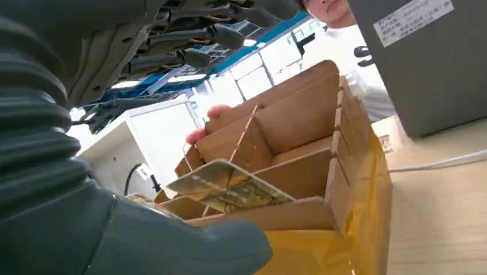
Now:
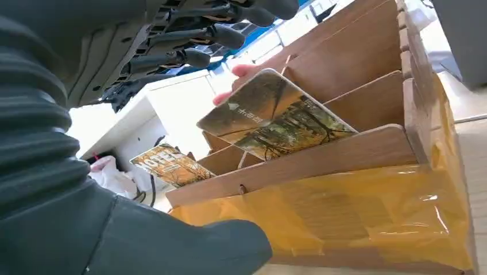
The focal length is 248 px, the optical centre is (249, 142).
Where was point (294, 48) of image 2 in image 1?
[261, 99]
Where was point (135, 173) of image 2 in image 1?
hidden
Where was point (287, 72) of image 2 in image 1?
[253, 122]
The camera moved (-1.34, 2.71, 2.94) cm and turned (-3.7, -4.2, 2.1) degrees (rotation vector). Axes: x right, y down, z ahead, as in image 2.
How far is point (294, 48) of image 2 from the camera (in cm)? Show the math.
In image 1: (261, 99)
Lens distortion: small
Corrected for the turn = (261, 99) rotated by (3.7, 4.2, -2.1) degrees = (278, 81)
Shift in y = 81 - 48 = 33 px
Pixels from centre = 81 - 142 = -61 px
Depth = (focal length * move down - pixels from centre * move ahead) / shift = (248 * 2.71 - (-61) * 2.94) / 33 = (672.08 - (-179.34)) / 33 = 851.42 / 33 = 25.8 cm
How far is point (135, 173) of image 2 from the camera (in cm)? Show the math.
In image 1: hidden, so can't triangulate
Depth: about 85.2 cm
